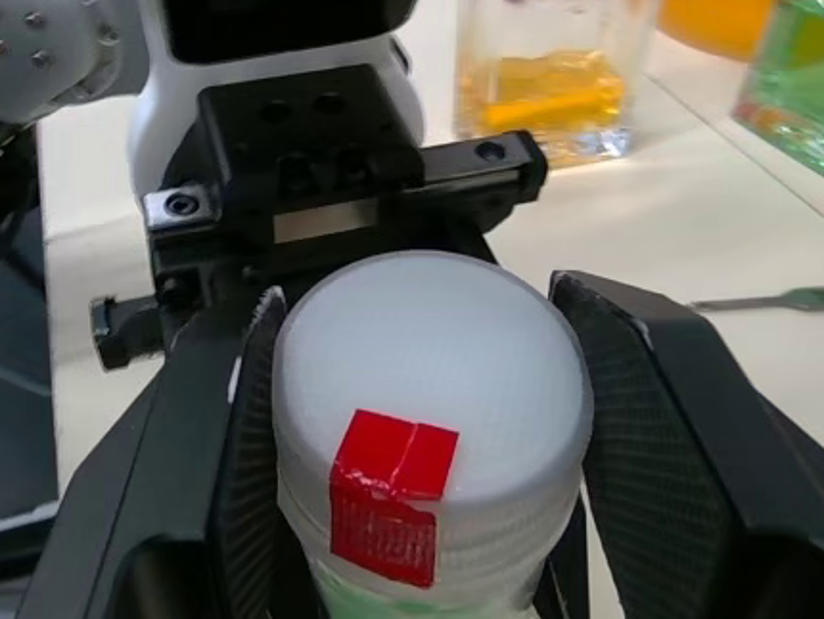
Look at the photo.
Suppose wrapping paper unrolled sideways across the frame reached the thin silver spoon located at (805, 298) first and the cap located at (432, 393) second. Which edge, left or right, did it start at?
right
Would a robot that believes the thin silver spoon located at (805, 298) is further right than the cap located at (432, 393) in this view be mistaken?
no
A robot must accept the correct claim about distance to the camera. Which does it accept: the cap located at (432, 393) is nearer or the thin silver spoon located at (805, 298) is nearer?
the cap is nearer
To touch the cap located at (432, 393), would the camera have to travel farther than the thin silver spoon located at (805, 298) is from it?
no
